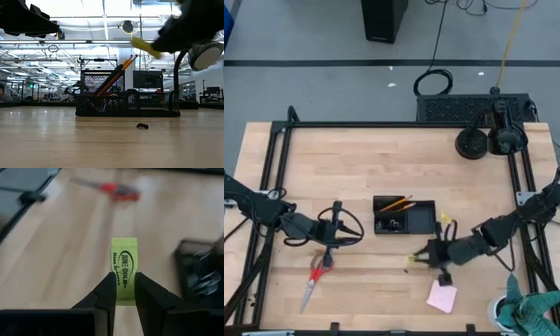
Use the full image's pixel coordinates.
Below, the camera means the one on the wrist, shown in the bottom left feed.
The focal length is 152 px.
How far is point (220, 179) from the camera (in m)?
0.45
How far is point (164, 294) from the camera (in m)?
0.07
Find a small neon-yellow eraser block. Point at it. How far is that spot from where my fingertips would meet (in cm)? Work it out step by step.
Where the fingertips would meet: pixel (123, 278), depth ≈ 10.9 cm
Small neon-yellow eraser block: pixel (123, 268), depth ≈ 10.1 cm
Forward = object depth - fingertip depth = 10.1 - 10.9 = -0.8 cm
Right of the fingertips ≈ -0.1 cm
Down from the fingertips ≈ -0.8 cm
Distance = √(forward² + right² + down²) = √((-0.8)² + (-0.1)² + (-0.8)²) = 1.1 cm
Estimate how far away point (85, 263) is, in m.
0.24
